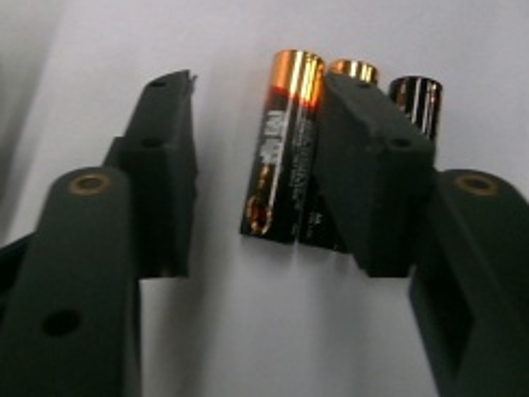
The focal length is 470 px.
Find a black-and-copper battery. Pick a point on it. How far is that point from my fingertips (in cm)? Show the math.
Where the fingertips would meet: at (250, 133), depth ≈ 10.8 cm
Black-and-copper battery: at (272, 209), depth ≈ 11.5 cm
Ahead = object depth − fingertip depth = 11.5 − 10.8 = 0.7 cm
Right of the fingertips ≈ 0.6 cm
Down from the fingertips ≈ 1.8 cm
Distance = √(ahead² + right² + down²) = √(0.7² + 0.6² + 1.8²) = 2.0 cm
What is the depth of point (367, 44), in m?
0.139
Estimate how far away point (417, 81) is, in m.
0.124
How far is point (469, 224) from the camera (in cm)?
6.9
